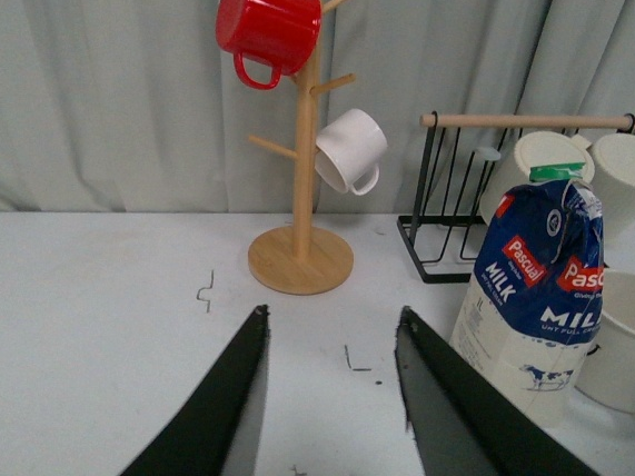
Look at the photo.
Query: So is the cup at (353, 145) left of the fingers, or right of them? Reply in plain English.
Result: Relative to the gripper, the cup at (353, 145) is on the right.
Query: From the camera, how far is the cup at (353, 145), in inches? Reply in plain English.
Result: From the viewpoint of this photo, the cup at (353, 145) is 18in away.
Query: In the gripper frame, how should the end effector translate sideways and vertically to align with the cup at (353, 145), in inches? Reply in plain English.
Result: The alignment correction needed for the cup at (353, 145) in the gripper's own frame is 2in to the right and 4in down.
